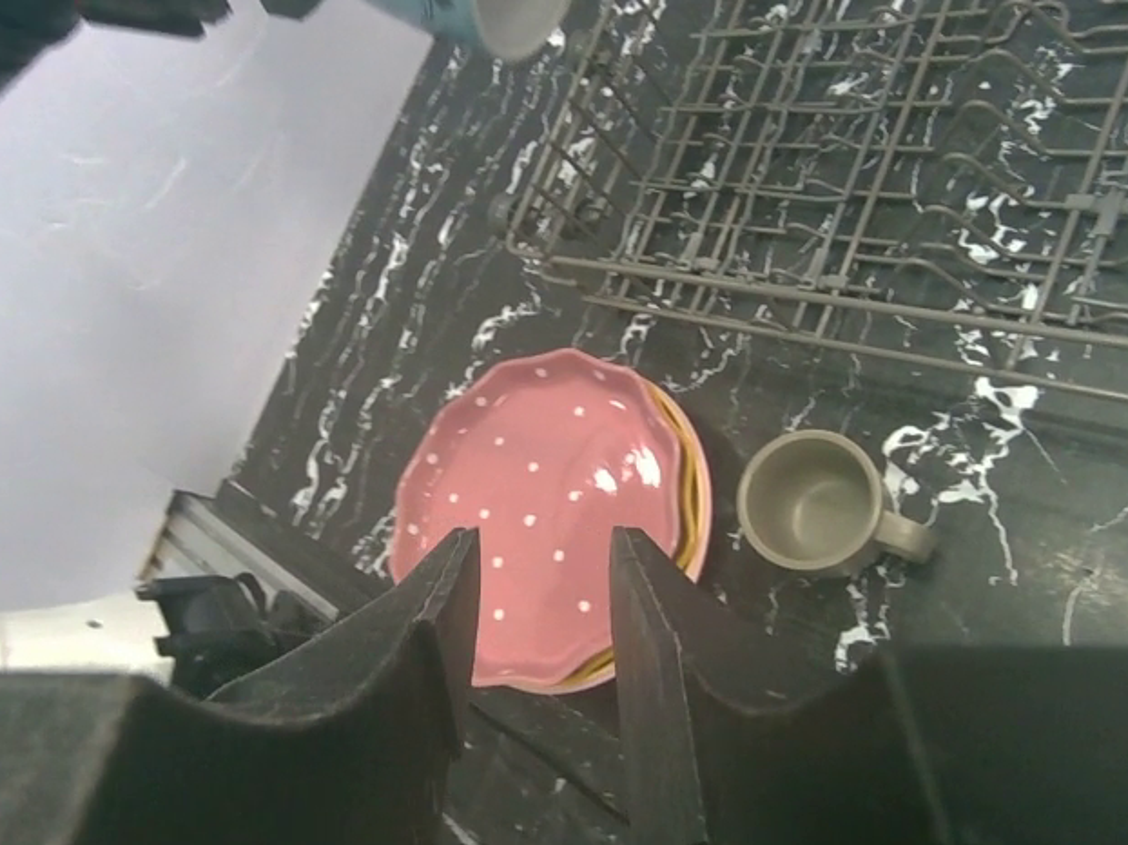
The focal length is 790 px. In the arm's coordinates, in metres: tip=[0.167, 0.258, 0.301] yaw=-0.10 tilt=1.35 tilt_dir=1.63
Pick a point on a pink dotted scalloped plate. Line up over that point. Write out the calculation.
Pink dotted scalloped plate: pixel (546, 454)
Going straight down, the gripper lands at: (900, 687)
Error right in the image ≈ -0.162 m
Error up in the image ≈ 0.143 m
Image right, in the arm's axes = (cos(yaw), sin(yaw)) = (cos(-0.10), sin(-0.10)) = (0.995, -0.100)
Image up, in the arm's axes = (-sin(yaw), cos(yaw)) = (0.100, 0.995)
Move = error right * image right + error up * image up = -0.162 * (0.995, -0.100) + 0.143 * (0.100, 0.995) = (-0.147, 0.158) m
New position = tip + move = (0.167, 0.258) + (-0.147, 0.158) = (0.020, 0.416) m
Length of the move = sqrt((-0.147)^2 + 0.158^2) = 0.216 m
Lined up before the move (within 0.02 m)? 0.216 >= 0.02, so no
